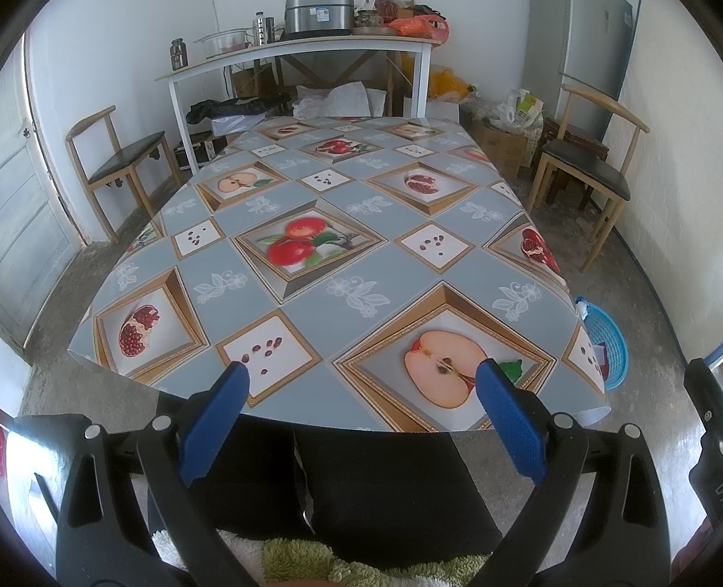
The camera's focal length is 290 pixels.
Estimate the camera's range to the surface at (197,353). Measure in cm. Answer in JSON.
Answer:
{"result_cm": 21.4}
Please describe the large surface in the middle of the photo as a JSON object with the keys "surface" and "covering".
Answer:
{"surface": "table", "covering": "grey-blue tablecloth with printed fruit and frames"}
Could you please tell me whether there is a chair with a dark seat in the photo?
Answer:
Yes, a chair with a dark seat is in view.
The surface at (446,254): how much farther than the surface at (497,378), in cm? Answer in JSON.
Answer:
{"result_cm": 20.1}
Distance of the white shelf table located at (297,47) from camera < 130 centimetres? Answer in JSON.
Answer:
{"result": true}
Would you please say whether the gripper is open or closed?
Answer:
The gripper is open, with a wide gap between its two fingers.
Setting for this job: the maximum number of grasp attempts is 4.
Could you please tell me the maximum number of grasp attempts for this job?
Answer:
4 attempts
Who's closer to the camera, the surface at (200,330) or the surface at (524,103)? Answer in JSON.
Answer:
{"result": "surface at (200,330)"}
